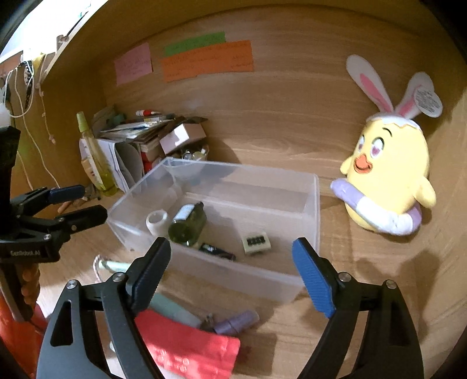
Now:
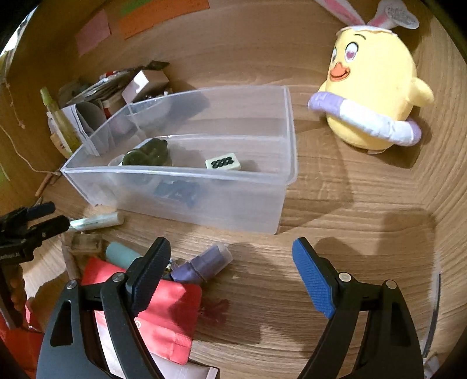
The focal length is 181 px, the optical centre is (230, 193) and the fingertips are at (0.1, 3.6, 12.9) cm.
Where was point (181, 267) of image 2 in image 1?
[221, 322]
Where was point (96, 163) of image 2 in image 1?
[135, 213]
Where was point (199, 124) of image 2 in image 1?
[233, 187]
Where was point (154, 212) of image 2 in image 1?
[193, 272]
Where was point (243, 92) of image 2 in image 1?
[280, 174]
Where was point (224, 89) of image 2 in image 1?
[260, 169]
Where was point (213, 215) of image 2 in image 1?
[245, 286]
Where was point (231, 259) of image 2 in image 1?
[258, 319]
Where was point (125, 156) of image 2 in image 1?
[168, 221]
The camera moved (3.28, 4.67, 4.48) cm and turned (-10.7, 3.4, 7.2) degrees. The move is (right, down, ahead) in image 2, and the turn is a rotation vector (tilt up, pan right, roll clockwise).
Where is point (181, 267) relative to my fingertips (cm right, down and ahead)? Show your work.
In image 1: (221, 322)
Lens distortion: too large to triangulate
Estimated depth ~ 12.1 cm
Right of the camera ~ -3.6 cm
Down from the camera ~ 5.4 cm
From the fingertips = (right, down, depth) - fingertips = (-3.6, 5.4, 12.1) - (0.1, 3.6, 12.9) = (-3.7, 1.8, -0.8) cm
If I closed now, would that point be between the fingertips? maybe
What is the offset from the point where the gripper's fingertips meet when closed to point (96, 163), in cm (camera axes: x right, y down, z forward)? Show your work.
In image 1: (135, 213)
Lens distortion: too large to triangulate
Estimated depth ~ 20.5 cm
Right of the camera ~ -19.3 cm
Down from the camera ~ -4.3 cm
From the fingertips = (right, down, depth) - fingertips = (-19.3, -4.3, 20.5) - (0.1, 3.6, 12.9) = (-19.4, -7.9, 7.6) cm
If I closed now, would that point be between the fingertips? no
